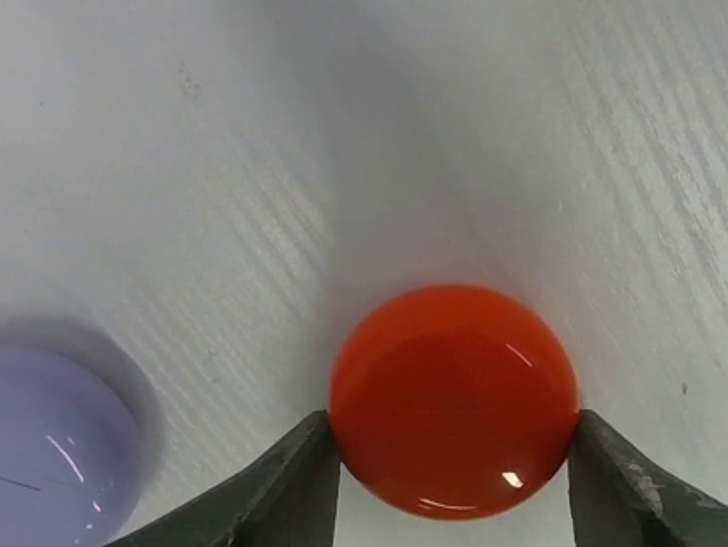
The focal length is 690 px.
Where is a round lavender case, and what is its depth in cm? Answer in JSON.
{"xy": [16, 449], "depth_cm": 13.2}
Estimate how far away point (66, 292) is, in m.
0.139
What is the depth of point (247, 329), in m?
0.141
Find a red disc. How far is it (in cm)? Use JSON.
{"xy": [455, 390], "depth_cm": 12.6}
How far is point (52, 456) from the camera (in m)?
0.133
